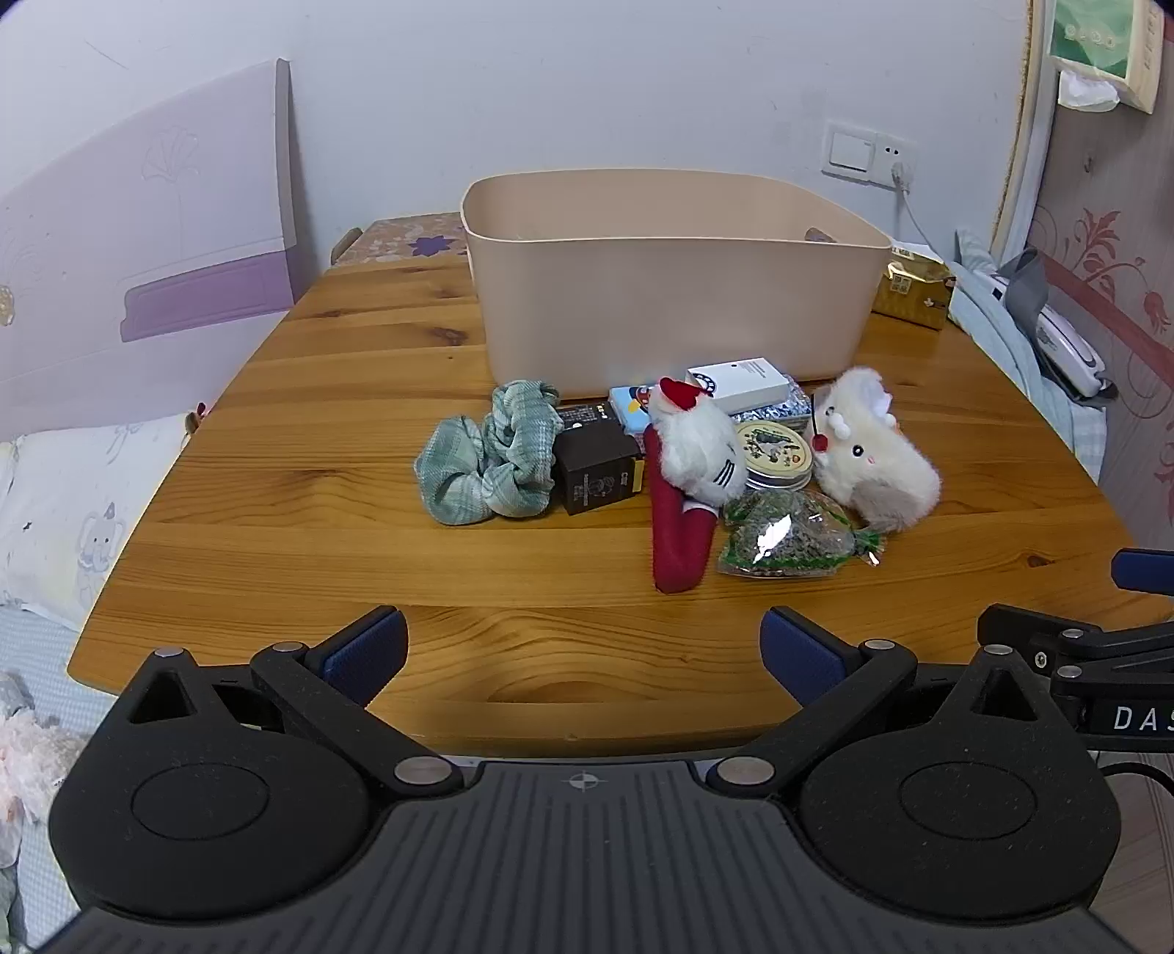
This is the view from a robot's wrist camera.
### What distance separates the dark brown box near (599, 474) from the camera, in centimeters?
It's 27.8 cm away.

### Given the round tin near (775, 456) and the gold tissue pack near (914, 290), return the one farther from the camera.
The gold tissue pack is the more distant one.

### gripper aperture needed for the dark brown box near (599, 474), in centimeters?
roughly 4.4 cm

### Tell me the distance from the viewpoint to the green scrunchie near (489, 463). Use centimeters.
Somewhere near 28.2 cm.

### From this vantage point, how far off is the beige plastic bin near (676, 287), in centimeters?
Approximately 29.7 cm.

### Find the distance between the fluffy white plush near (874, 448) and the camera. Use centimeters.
The camera is 27.1 cm from the fluffy white plush near (874, 448).

